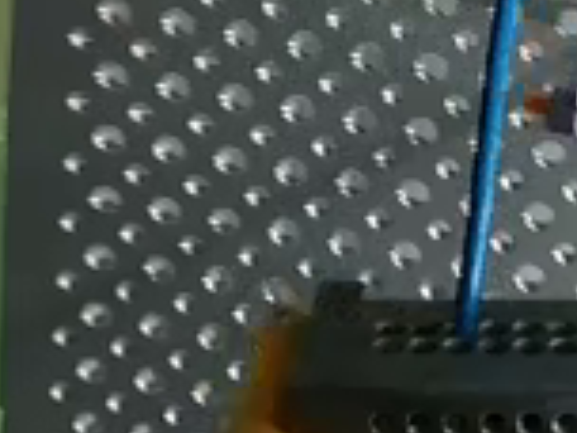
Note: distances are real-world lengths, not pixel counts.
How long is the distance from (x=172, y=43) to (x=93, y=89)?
1.21 inches

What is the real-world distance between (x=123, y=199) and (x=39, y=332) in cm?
5.7

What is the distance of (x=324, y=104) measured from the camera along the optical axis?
357 millimetres

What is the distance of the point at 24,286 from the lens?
401 mm

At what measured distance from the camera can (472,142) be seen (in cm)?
34.7

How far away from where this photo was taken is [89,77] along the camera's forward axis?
0.38 m

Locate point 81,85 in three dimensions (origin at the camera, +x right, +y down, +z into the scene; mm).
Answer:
(-64, -42, 378)

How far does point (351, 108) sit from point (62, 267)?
113mm

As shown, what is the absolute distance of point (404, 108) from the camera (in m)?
0.35

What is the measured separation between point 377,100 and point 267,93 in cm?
3.5

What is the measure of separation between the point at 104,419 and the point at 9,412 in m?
0.03

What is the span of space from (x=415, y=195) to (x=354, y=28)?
0.06 metres

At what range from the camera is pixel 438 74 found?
346 millimetres

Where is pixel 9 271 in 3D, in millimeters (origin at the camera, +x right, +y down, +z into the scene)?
(-91, 18, 401)

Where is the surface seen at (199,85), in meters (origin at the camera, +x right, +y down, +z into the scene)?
(-0.027, -0.041, 0.367)

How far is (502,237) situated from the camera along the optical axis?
35.5 centimetres

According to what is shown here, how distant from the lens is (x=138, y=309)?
392 millimetres

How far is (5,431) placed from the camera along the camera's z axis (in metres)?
0.42
